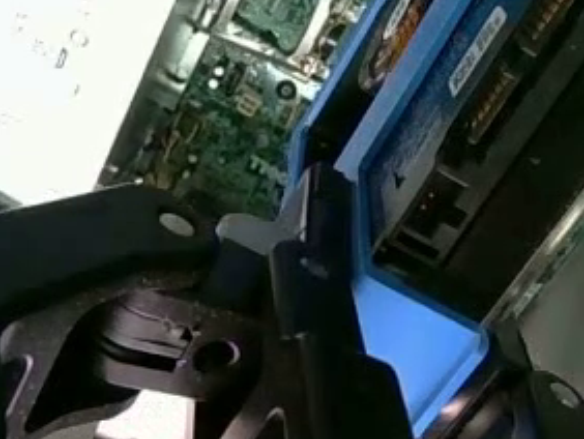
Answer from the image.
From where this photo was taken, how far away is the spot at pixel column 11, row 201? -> About 34.5 cm.
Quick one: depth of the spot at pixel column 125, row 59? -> About 31.7 cm.
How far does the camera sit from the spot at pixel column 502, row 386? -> About 13.1 cm.
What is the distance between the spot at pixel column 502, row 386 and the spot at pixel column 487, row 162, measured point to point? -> About 3.6 cm.
